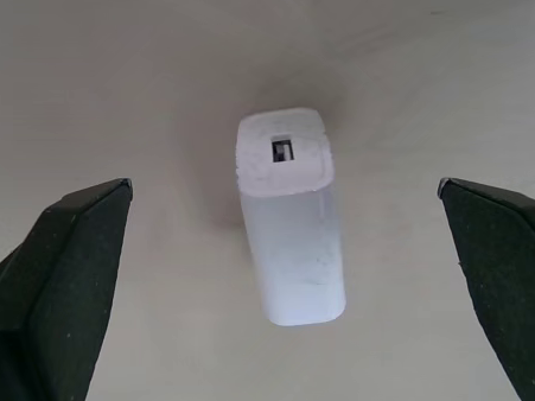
grip width for the charger near x=291, y=212	23 mm
the charger near x=291, y=212 maximum length	60 mm
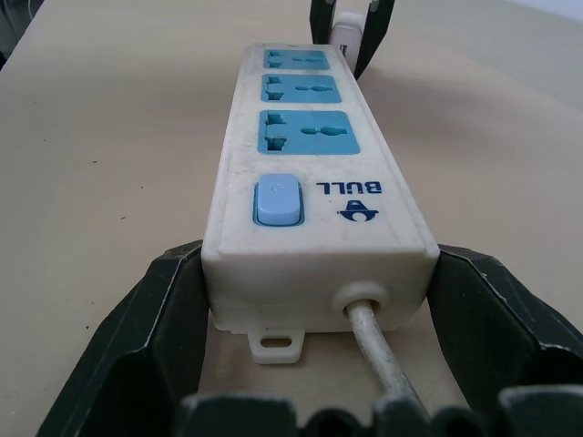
grip width for the pale blue switch near x=276, y=200	10 mm
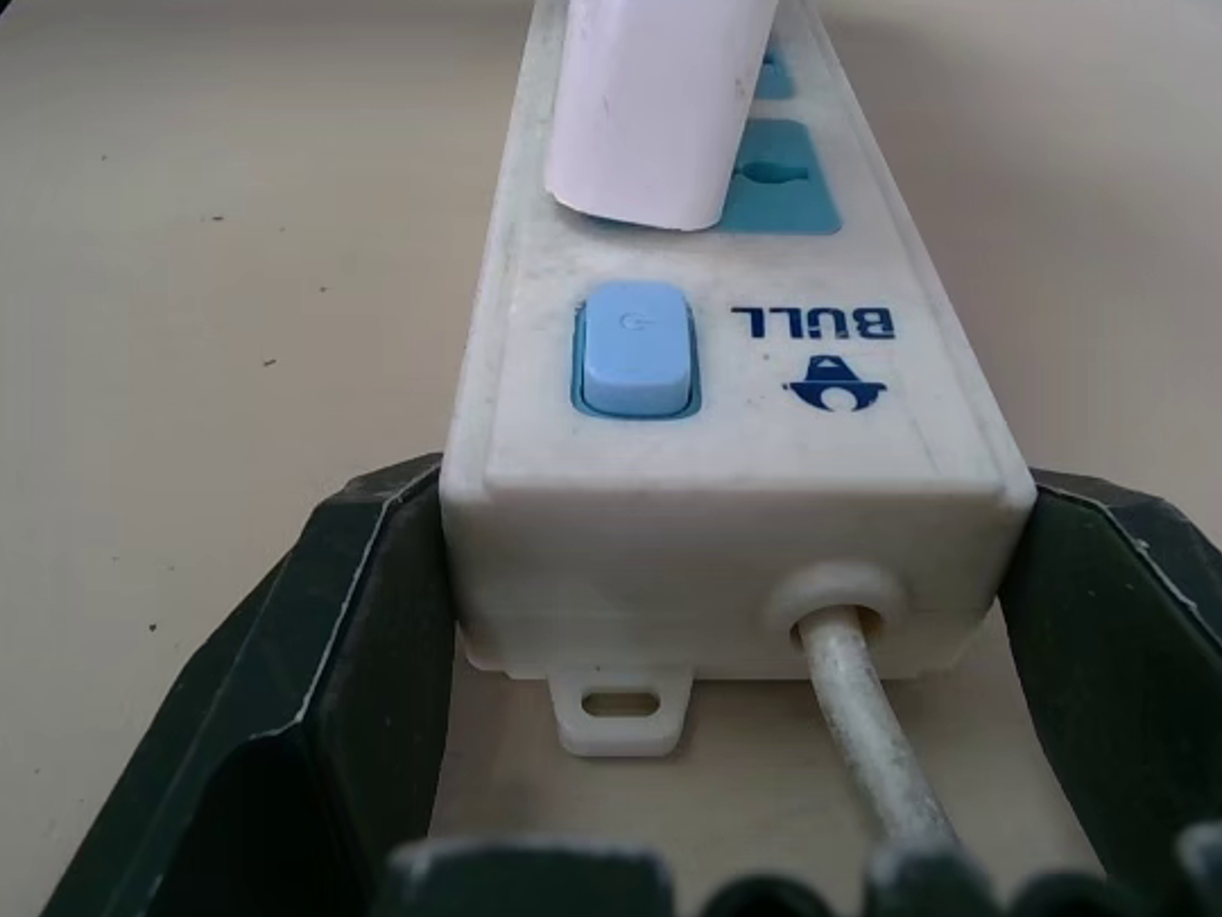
grip width for the light blue switch button near x=630, y=356	10 mm
